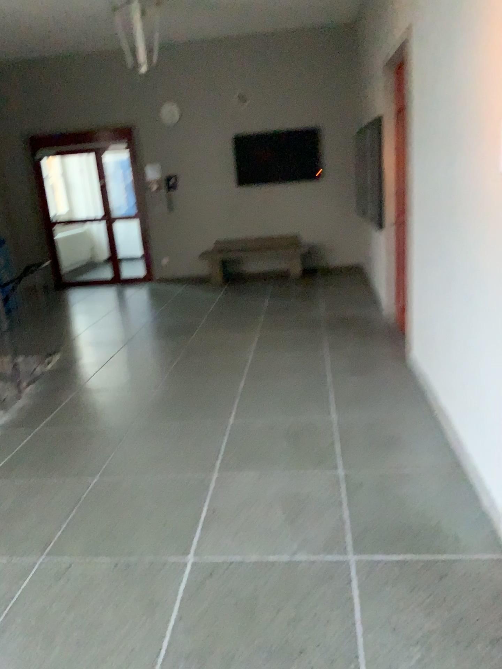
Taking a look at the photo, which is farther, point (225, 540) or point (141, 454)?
point (141, 454)

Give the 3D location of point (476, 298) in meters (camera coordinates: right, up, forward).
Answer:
(1.12, 0.15, 2.75)

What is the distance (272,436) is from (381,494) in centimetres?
84

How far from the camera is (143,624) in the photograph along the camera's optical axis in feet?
6.68

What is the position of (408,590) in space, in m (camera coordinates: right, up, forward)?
(0.59, -0.98, 2.07)

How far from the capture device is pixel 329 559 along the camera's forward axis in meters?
2.28

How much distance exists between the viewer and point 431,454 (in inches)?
117

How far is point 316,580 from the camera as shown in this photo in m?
2.17

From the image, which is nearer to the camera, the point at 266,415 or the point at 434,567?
the point at 434,567

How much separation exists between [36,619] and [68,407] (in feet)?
6.73

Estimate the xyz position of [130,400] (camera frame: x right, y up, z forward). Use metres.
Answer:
(-0.88, -0.54, 4.08)

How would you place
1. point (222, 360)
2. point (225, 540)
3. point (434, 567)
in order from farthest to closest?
point (222, 360) > point (225, 540) > point (434, 567)

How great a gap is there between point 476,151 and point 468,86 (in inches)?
13.5

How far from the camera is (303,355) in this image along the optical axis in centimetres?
468

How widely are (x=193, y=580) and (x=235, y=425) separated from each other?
134 cm

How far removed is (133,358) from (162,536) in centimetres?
262

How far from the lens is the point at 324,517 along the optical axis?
2.55 meters

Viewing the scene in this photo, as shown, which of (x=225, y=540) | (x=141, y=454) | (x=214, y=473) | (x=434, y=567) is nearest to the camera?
(x=434, y=567)

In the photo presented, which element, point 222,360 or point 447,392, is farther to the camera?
point 222,360

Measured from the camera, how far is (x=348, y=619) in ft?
6.46

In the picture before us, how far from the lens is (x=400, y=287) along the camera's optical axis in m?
4.84

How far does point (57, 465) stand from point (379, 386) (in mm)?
2183

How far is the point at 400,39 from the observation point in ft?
14.7
